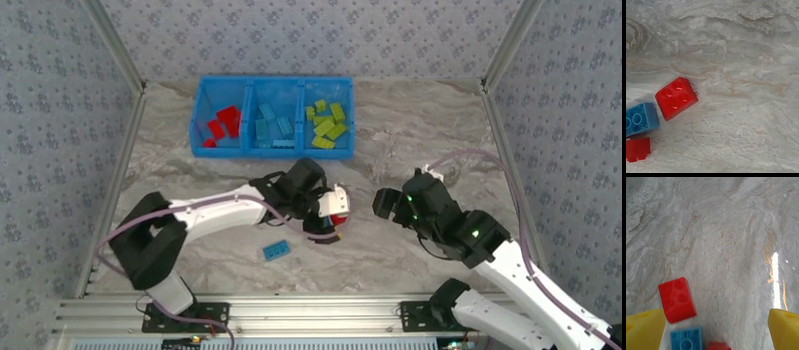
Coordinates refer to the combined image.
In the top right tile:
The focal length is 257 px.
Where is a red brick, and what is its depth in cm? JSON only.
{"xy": [676, 97], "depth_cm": 29.1}
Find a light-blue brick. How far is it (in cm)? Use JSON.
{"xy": [631, 122], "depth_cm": 30.3}
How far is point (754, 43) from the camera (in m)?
0.29
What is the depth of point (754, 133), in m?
0.27
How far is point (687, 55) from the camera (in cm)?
31.7
